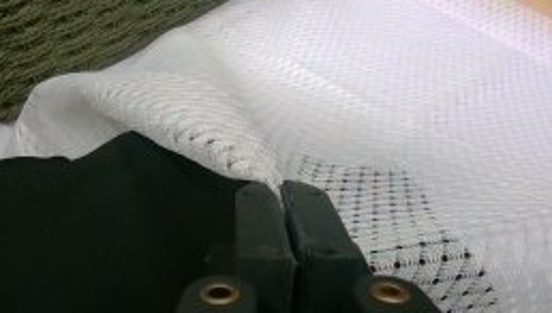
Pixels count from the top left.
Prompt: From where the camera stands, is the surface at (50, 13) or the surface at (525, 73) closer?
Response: the surface at (50, 13)

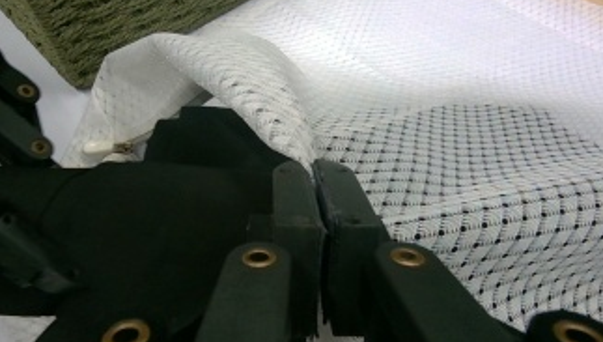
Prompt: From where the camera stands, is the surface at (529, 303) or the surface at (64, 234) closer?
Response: the surface at (64, 234)

